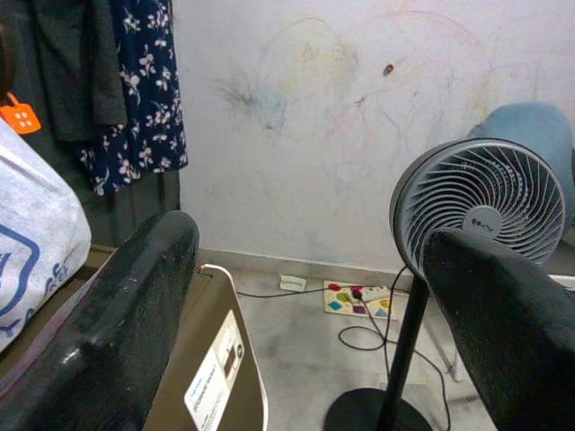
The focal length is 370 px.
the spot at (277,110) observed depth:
1306 mm
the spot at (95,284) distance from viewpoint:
62 mm
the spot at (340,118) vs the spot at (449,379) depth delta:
188 mm
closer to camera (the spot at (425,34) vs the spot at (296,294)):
the spot at (425,34)
